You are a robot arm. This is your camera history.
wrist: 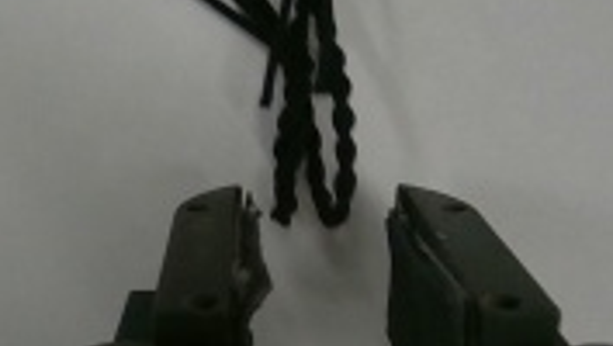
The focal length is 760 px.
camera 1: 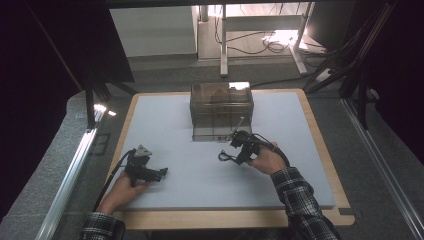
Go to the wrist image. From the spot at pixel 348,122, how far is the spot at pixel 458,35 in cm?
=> approx 2.3 centimeters
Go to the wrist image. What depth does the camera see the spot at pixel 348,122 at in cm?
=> Estimated at 12.4 centimeters.
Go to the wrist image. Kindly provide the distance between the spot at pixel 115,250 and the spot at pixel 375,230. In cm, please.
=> approx 4.3 centimeters
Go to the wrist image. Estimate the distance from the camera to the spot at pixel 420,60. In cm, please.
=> Somewhere near 12.5 centimeters.
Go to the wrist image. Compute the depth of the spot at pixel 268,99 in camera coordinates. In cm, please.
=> 12.4 centimeters, roughly.
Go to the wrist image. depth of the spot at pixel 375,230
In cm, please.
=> 12.5 centimeters.
